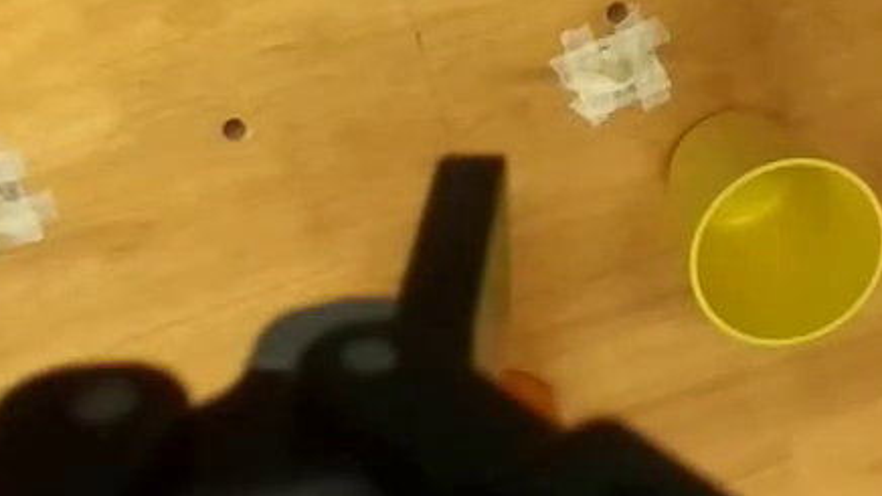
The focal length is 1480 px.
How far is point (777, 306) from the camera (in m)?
0.59
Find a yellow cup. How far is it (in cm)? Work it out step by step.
Pixel: (781, 213)
Edge pixels: (669, 172), (863, 300)
Apparent span = sqrt((863 - 669)**2 + (300 - 172)**2) = 232 px
Physical span ~ 9.1 cm
Depth = focal length * physical span / apparent span = 1480 * 9.1 / 232 = 58.1 cm
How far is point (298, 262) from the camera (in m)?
0.61
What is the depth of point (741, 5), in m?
0.61
